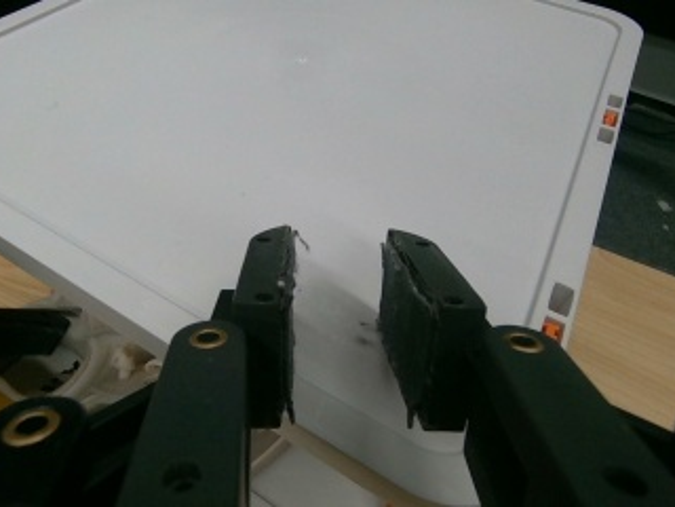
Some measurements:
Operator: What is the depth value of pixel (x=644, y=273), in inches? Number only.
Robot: 14.3
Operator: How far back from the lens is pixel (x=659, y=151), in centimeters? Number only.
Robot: 155.4
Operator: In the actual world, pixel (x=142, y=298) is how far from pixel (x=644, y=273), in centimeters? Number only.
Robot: 37.8
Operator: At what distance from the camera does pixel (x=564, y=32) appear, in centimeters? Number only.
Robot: 22.6
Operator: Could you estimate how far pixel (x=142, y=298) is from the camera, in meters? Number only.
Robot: 0.107
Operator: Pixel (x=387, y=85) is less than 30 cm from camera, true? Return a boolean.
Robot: true
